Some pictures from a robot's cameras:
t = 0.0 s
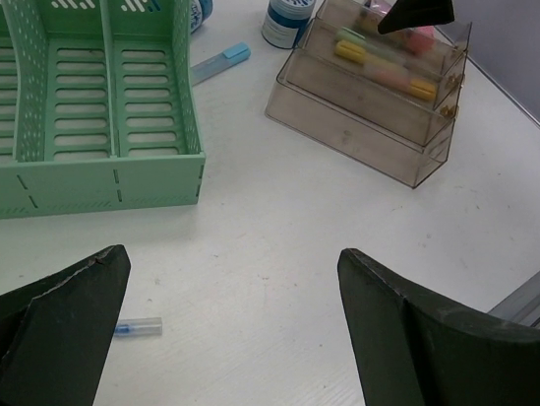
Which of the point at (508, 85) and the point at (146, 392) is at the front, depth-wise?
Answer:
the point at (146, 392)
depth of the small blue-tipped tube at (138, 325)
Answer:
351 mm
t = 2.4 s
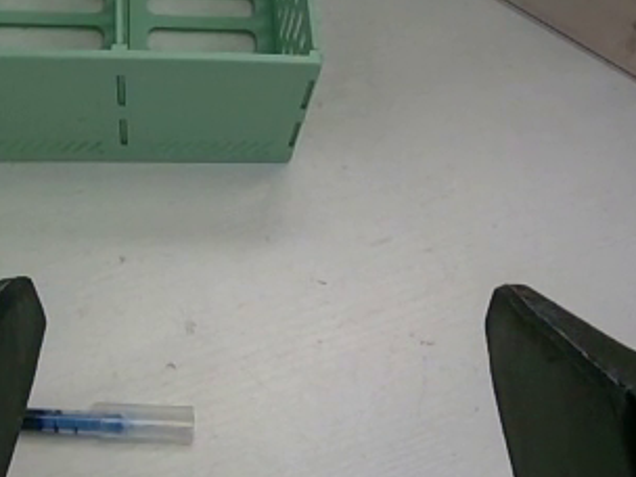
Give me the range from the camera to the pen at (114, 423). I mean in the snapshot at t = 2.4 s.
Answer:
351 mm
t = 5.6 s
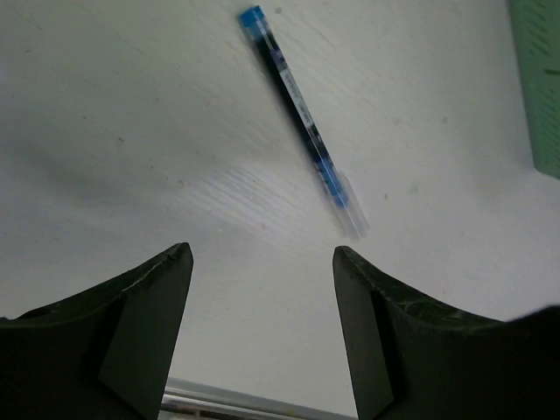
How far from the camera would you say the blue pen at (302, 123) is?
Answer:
167 mm
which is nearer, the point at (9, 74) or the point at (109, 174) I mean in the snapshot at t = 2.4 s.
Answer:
the point at (9, 74)
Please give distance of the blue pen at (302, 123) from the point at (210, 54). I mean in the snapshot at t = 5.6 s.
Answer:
52 mm
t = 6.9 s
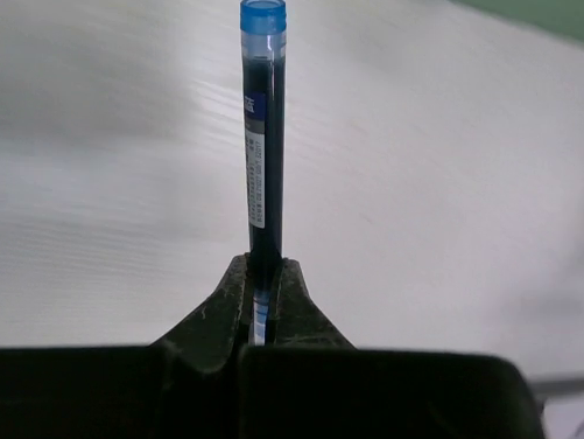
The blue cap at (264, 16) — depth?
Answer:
91 mm
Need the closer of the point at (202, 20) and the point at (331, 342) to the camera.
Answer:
the point at (331, 342)
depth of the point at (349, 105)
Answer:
206 mm
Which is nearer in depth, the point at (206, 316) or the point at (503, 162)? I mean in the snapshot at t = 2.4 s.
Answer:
the point at (206, 316)
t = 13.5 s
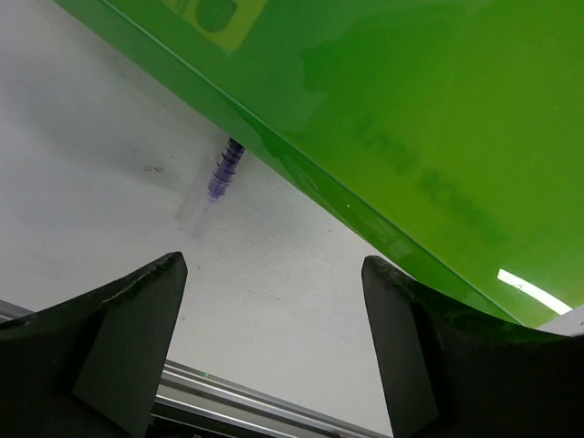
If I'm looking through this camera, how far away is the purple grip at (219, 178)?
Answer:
168 mm
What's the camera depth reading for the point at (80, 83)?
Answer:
142 mm
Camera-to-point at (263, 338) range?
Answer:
239 mm
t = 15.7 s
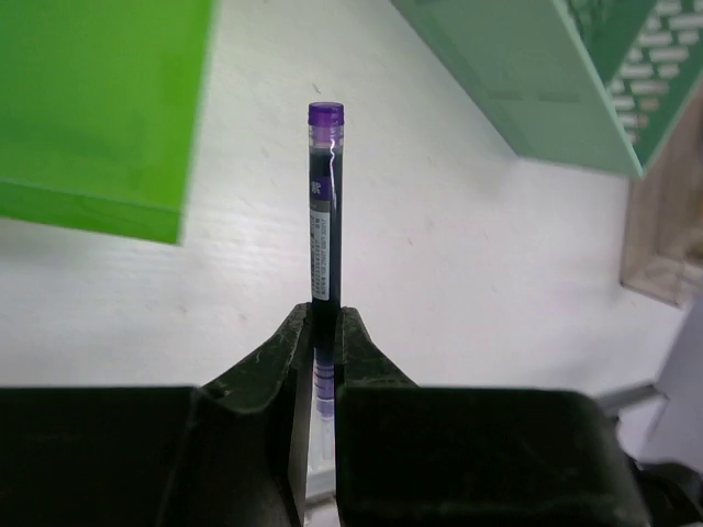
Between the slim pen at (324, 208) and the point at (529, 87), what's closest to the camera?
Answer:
the slim pen at (324, 208)
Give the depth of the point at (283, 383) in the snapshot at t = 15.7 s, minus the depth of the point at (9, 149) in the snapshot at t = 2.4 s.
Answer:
-298 mm
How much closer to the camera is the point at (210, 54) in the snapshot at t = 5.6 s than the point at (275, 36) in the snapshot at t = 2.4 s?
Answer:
285 mm
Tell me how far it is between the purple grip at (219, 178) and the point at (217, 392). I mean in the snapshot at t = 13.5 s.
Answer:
213 mm
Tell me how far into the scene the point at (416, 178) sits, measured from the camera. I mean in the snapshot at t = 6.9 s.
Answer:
251 mm
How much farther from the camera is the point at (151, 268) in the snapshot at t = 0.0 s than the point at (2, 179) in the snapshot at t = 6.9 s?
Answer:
219 mm
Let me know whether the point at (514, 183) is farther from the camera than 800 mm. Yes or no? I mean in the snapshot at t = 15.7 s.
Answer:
no
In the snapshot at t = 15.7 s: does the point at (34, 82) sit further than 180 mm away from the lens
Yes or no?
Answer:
no
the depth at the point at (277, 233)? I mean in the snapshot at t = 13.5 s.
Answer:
188 mm
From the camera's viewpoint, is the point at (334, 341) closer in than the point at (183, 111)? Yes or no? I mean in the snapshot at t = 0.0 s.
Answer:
yes
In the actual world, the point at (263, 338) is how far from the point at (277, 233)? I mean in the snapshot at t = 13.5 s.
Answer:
89 mm
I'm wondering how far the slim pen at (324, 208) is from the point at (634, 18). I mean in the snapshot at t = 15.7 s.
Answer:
325 mm
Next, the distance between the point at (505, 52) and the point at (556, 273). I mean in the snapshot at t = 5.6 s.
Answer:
227 mm
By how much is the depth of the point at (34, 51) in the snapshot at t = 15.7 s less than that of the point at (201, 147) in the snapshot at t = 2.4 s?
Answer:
299 mm
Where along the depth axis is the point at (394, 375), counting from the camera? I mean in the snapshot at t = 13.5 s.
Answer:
106 mm
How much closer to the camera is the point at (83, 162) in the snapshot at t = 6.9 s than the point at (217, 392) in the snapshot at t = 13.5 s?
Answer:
129 mm
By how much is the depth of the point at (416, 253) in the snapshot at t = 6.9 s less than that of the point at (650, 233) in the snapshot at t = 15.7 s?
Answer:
222 mm
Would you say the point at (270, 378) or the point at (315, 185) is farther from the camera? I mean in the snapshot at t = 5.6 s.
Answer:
the point at (270, 378)
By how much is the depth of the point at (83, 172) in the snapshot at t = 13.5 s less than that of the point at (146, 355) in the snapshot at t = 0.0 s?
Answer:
177 mm
